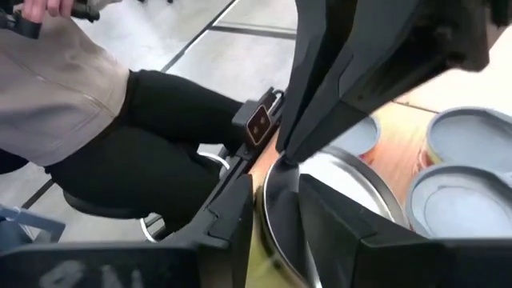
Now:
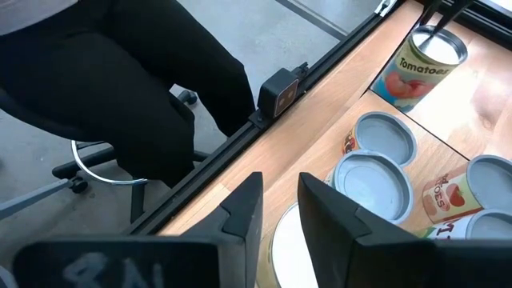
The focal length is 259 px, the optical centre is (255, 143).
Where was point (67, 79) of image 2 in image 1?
[108, 171]
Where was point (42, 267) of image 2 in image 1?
on the gripper
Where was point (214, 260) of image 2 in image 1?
on the gripper
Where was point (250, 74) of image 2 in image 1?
hidden
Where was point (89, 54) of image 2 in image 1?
[120, 145]
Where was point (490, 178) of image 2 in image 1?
[462, 131]
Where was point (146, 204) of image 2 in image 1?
hidden
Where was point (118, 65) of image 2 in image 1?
[144, 146]
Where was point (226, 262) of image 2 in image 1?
on the gripper
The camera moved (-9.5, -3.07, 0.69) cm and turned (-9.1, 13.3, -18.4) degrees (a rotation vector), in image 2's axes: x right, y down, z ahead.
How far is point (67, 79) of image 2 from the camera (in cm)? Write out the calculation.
Same point in image 1: (108, 171)
Lens distortion: small
With the camera's turn undone = (108, 171) rotated by (9.1, -13.3, 18.4) degrees = (19, 63)
Parallax in x = 19 - 67 = -48 px
Pixels from centre = 19 - 255 = -236 px
Depth = (focal length × move right - pixels from centre × move ahead) / parallax = (259 × (-9.5) - (-236) × 0.69) / (-48) = (-2460.5 - (-162.84)) / (-48) = -2297.66 / (-48) = 47.9 cm
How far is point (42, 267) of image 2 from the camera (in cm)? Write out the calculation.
Same point in image 1: it moves with the camera, so can't triangulate
Estimated depth ≈ 3.4 cm
